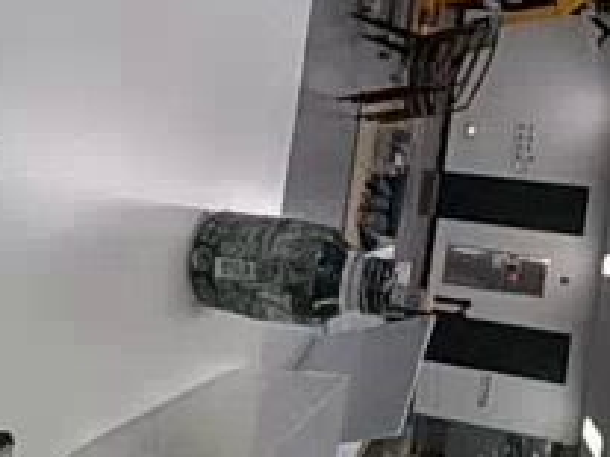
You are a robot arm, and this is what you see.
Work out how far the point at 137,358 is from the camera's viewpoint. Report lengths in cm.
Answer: 39.2 cm.
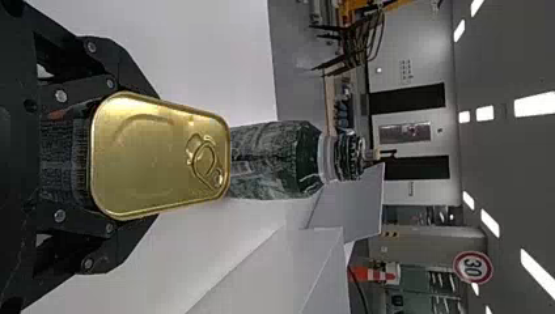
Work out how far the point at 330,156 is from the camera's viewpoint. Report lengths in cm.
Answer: 21.8 cm.
